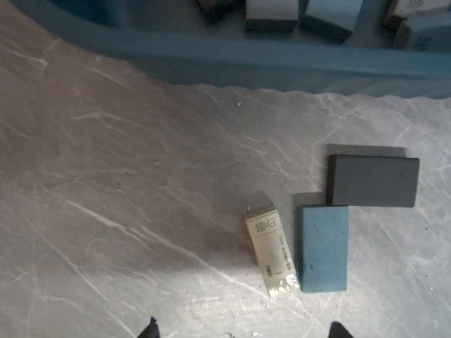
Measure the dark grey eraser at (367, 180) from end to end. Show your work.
Real span ≈ 4.6 cm
Edge pixels: (327, 179), (417, 183)
Span in pixels = √((417 − 327)² + (183 − 179)²) = 90 px
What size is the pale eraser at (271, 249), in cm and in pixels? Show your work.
Real span ≈ 4.4 cm
Edge pixels: (259, 209), (284, 292)
Span in pixels = √((284 − 259)² + (292 − 209)²) = 87 px
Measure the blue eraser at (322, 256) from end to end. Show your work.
Real span ≈ 4.3 cm
Edge pixels: (322, 291), (324, 206)
Span in pixels = √((324 − 322)² + (291 − 206)²) = 85 px
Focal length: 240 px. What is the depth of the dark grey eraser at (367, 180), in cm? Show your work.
Distance from the camera = focal length × real span ÷ span in pixels = 240 × 4.6 ÷ 90 = 12.3 cm
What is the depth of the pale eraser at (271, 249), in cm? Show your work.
Distance from the camera = focal length × real span ÷ span in pixels = 240 × 4.4 ÷ 87 = 12.1 cm
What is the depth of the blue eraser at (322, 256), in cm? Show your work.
Distance from the camera = focal length × real span ÷ span in pixels = 240 × 4.3 ÷ 85 = 12.1 cm
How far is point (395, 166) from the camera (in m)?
0.125
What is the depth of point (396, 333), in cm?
14.6
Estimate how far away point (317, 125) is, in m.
0.131
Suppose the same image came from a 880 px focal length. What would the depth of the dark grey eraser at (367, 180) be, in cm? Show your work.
Distance from the camera = focal length × real span ÷ span in pixels = 880 × 4.6 ÷ 90 = 45.0 cm
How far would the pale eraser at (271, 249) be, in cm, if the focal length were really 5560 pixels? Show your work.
Distance from the camera = focal length × real span ÷ span in pixels = 5560 × 4.4 ÷ 87 = 281.2 cm
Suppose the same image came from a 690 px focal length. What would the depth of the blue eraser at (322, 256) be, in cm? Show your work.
Distance from the camera = focal length × real span ÷ span in pixels = 690 × 4.3 ÷ 85 = 34.9 cm
